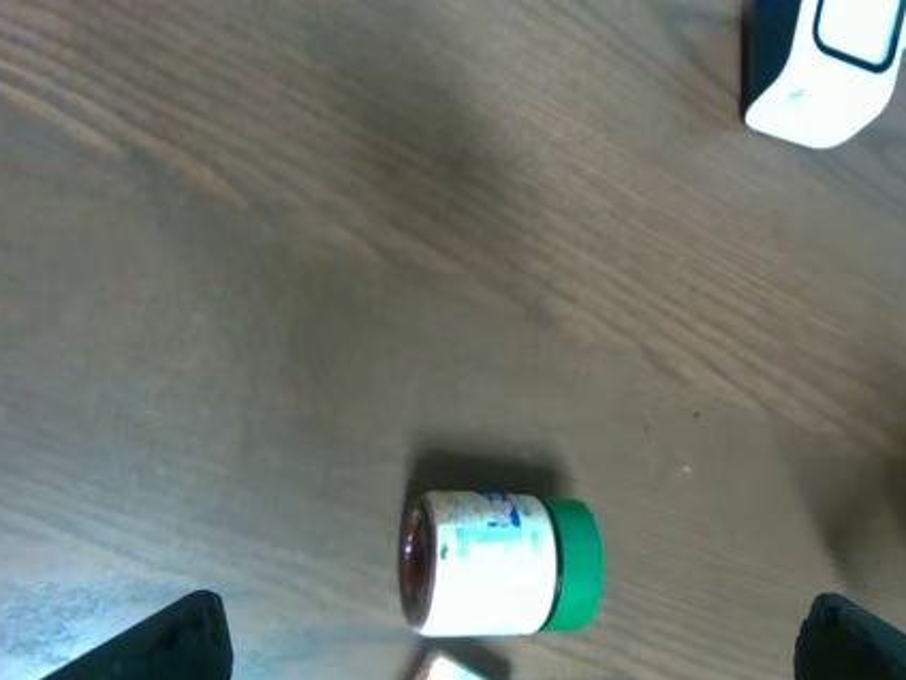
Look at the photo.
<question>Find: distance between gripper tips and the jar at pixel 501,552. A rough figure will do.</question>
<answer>I'd put it at 22 centimetres.</answer>
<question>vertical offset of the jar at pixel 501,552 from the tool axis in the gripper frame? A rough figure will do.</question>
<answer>Go 13 centimetres down.</answer>
